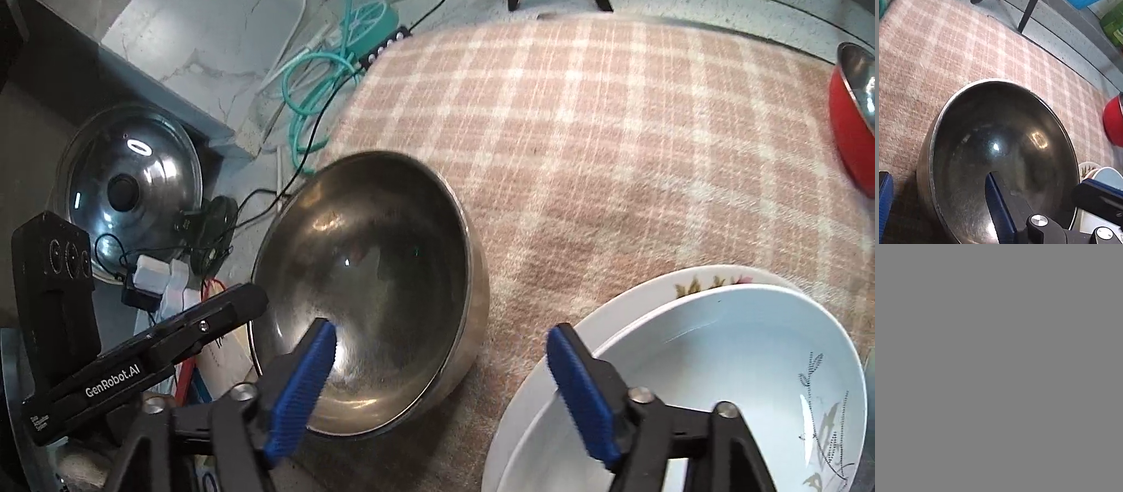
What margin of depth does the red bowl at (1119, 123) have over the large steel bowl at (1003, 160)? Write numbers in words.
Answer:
One hundred ninety-eight millimetres
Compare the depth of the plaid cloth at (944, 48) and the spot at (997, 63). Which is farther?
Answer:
The spot at (997, 63)
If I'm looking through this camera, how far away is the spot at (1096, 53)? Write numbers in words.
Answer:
Five hundred eighty-eight millimetres
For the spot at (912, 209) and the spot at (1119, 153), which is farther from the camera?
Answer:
The spot at (1119, 153)
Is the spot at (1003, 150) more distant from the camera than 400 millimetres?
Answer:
No
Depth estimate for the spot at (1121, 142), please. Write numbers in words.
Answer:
Four hundred ten millimetres
